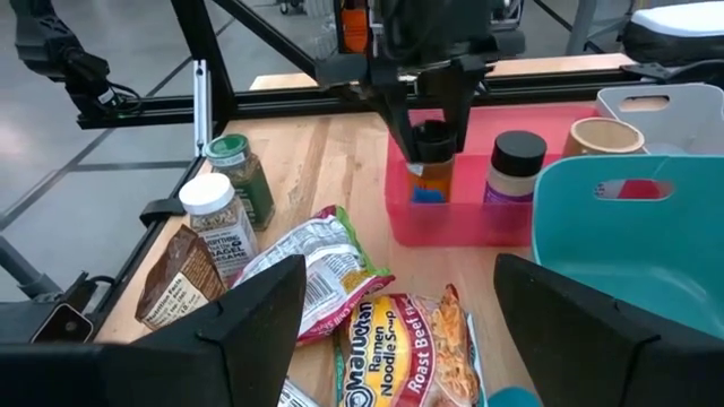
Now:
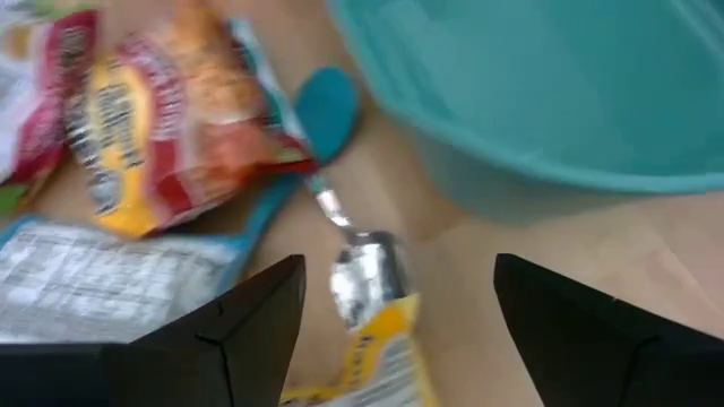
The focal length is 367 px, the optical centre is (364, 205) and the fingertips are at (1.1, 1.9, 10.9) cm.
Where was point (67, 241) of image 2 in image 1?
out of view
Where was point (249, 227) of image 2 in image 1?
out of view
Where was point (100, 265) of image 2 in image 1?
out of view
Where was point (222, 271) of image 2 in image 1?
out of view
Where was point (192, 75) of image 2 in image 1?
[442, 354]
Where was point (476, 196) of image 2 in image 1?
out of view
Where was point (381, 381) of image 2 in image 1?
out of view
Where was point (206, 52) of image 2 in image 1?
[460, 349]
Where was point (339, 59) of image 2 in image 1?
[521, 378]
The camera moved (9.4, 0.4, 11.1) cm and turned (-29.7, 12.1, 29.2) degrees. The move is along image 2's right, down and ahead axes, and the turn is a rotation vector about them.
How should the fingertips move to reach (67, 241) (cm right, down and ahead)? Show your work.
Same point in image 1: out of view, so can't triangulate
Depth by eye ≈ 17.9 cm
Right of the camera ≈ -14.7 cm
Down from the camera ≈ 1.8 cm
From the fingertips = (right, down, depth) − fingertips = (-14.7, 1.8, 17.9) − (1.1, 1.9, 10.9) = (-15.8, -0.1, 7.0) cm
Between the fingers? no
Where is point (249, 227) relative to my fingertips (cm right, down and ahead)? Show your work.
Same point in image 1: out of view, so can't triangulate
Depth by eye ≈ 17.7 cm
Right of the camera = (x − centre x) × depth ÷ focal length = (249 − 364) × 17.7 ÷ 367 = -5.5 cm
Down from the camera = (y − centre y) × depth ÷ focal length = (227 − 205) × 17.7 ÷ 367 = 1.1 cm
From the fingertips = (right, down, depth) − fingertips = (-5.5, 1.1, 17.7) − (1.1, 1.9, 10.9) = (-6.6, -0.8, 6.8) cm
Between the fingers? no
